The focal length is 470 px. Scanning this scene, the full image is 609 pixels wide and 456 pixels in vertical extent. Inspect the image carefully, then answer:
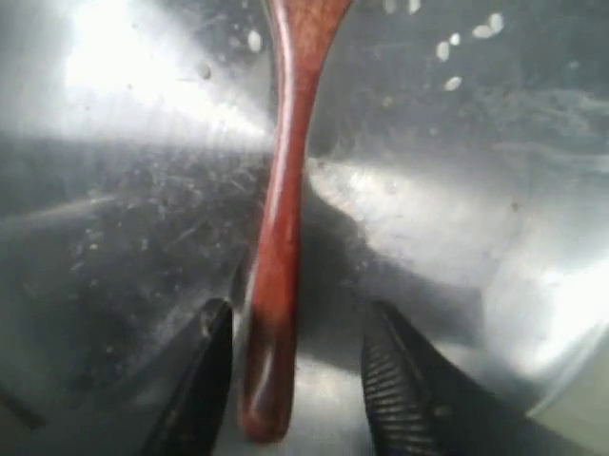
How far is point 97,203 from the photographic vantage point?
0.127 metres

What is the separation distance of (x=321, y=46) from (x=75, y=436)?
0.093 m

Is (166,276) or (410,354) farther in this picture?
(166,276)

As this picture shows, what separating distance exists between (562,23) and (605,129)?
0.102 ft

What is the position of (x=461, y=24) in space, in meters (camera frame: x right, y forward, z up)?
(0.042, 0.126, 0.049)

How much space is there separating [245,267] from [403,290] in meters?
0.047

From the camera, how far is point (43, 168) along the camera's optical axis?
0.401 feet

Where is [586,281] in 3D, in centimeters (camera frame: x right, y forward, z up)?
(8.1, 13.5, -2.1)

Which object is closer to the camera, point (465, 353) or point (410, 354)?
point (410, 354)

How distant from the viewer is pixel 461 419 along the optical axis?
69mm

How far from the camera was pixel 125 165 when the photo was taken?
127 mm

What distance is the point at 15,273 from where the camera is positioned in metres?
0.125

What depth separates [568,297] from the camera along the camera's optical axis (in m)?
0.136

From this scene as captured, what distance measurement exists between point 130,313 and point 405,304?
0.258 ft

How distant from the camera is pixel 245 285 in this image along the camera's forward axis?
0.133m

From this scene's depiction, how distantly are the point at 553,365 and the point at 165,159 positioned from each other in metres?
0.125

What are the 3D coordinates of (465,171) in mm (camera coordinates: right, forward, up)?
(46, 133, 10)

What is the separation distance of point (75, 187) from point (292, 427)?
9.2cm

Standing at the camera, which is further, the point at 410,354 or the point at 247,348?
the point at 247,348

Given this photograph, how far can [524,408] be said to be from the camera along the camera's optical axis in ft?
0.449

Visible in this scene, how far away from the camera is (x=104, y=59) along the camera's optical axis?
12.0 cm
